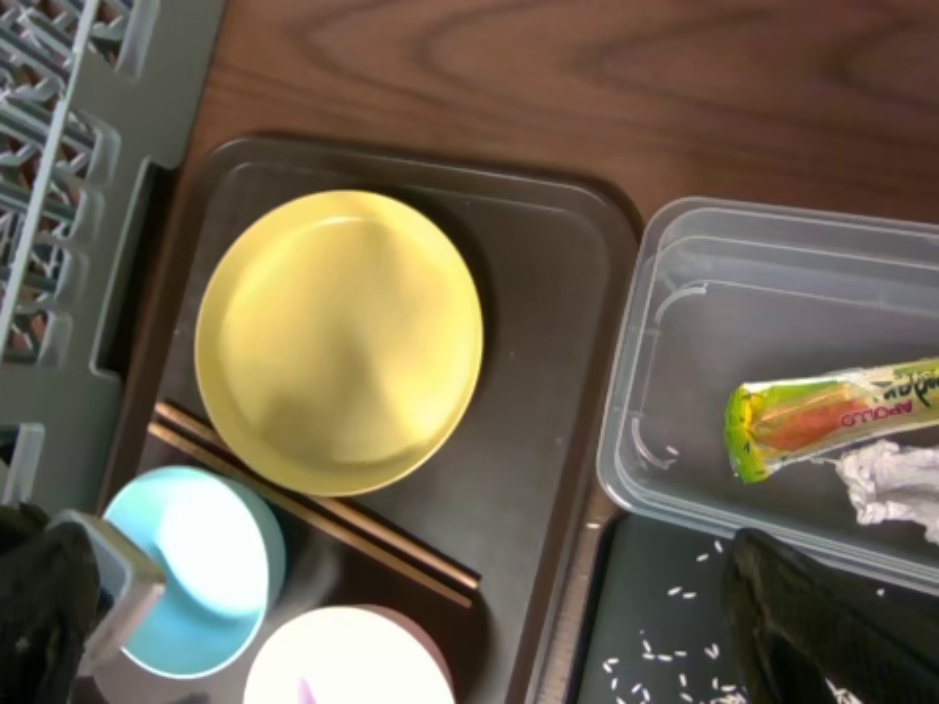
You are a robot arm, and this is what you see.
Based on this wrist cam shot, is the yellow plate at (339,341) left of where the TCP is now? Write 1 for yes and 0 for no. Answer: 1
What forward distance along the tool axis separates the fingertips from the yellow plate? Answer: 11.7 inches
